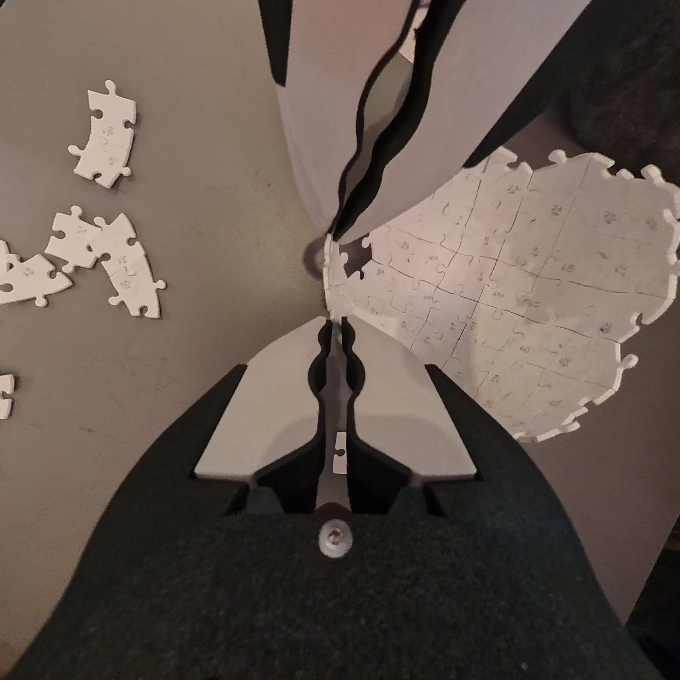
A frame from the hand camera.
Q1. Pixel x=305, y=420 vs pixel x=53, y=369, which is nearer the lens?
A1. pixel x=305, y=420

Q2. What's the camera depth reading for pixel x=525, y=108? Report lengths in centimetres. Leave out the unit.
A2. 7.8

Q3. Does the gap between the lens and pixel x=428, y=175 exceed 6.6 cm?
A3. Yep.

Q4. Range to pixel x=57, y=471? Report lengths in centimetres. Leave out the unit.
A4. 17.8

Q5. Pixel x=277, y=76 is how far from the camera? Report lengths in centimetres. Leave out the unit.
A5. 7.6

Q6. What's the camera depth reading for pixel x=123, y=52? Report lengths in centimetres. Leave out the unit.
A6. 18.7

